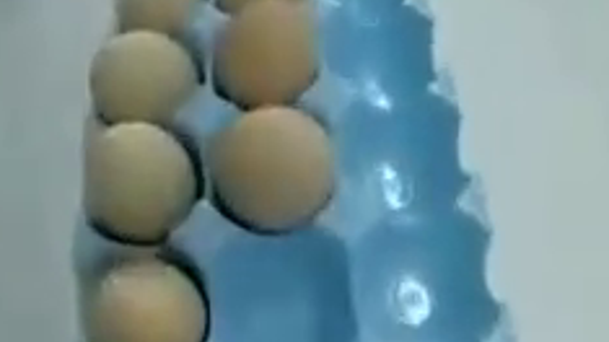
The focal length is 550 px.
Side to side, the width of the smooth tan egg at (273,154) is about 3.9 cm.
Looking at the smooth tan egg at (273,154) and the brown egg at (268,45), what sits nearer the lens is the smooth tan egg.
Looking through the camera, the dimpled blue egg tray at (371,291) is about 17.2 cm away.
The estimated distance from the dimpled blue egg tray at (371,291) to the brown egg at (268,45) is 9.4 cm.
